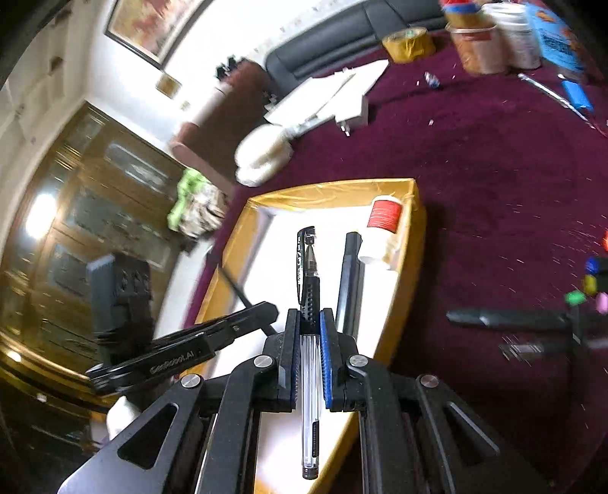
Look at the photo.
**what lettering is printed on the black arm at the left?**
it says "genrobot.ai" in light letters.

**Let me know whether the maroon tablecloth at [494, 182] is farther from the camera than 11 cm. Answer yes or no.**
yes

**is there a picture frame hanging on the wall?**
yes, there's a framed picture on the wall near the top left.

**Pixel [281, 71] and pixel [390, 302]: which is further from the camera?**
pixel [281, 71]

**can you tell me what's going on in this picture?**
a black gripper is holding a clear pen with a black cap over a box with a white inside and yellowish edges, on a table covered in dark purple cloth with other pens and containers around.

